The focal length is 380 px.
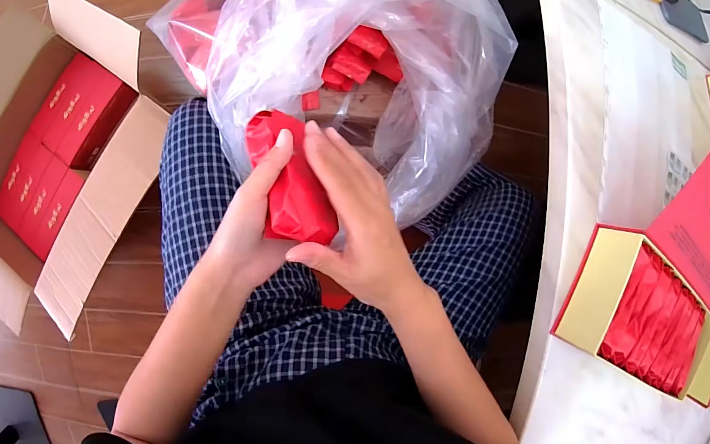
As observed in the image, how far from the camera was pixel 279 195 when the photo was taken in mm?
277

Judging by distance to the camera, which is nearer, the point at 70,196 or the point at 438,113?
the point at 438,113

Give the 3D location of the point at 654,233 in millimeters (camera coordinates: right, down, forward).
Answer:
(264, 0, 255)

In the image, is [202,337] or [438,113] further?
[438,113]

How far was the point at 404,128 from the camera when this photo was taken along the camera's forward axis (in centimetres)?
54.6

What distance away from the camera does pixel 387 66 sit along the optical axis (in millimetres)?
547

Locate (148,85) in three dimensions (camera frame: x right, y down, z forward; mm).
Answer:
(-564, -399, 891)

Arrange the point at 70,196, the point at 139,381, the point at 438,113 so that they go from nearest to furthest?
the point at 139,381, the point at 438,113, the point at 70,196

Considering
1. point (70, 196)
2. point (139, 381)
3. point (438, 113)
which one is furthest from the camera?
point (70, 196)

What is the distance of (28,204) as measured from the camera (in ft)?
2.351

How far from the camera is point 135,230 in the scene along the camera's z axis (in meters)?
0.979

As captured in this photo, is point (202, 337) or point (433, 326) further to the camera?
point (433, 326)

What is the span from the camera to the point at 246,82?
0.360m

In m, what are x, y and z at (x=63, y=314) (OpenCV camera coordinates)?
(-0.613, 0.177, 0.600)

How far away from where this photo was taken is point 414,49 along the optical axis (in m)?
0.480

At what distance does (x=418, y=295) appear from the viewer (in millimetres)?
313

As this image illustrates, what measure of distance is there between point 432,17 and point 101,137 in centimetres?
83.4

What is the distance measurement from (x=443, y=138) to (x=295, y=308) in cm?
28.1

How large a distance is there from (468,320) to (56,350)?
1.157m

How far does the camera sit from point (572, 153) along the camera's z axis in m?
0.315

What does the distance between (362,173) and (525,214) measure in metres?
0.355

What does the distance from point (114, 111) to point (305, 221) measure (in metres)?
0.802

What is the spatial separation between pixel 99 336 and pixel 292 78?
38.74 inches
